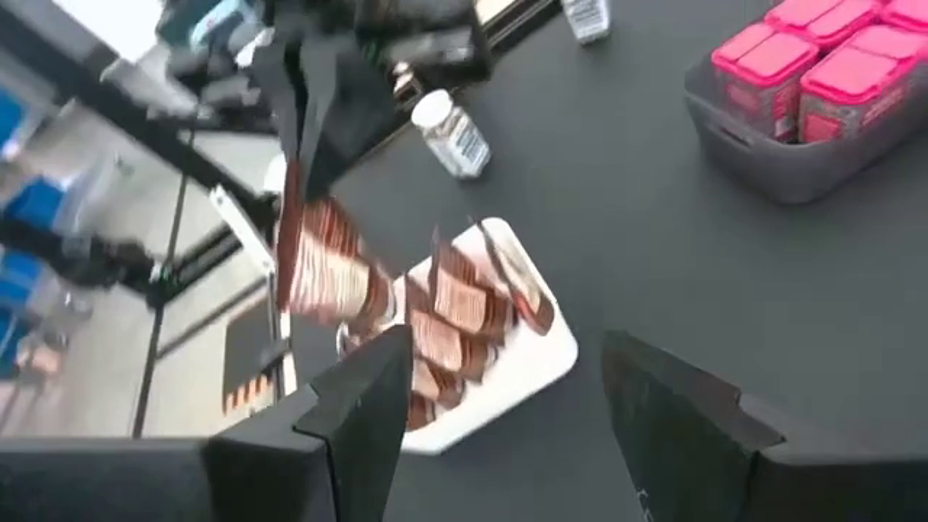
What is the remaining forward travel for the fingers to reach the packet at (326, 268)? 11.0 cm
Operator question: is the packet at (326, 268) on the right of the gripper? No
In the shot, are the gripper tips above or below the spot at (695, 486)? Above
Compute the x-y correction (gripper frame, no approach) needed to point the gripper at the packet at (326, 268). 7.6 cm left / 2.4 cm down
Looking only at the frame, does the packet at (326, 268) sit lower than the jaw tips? No
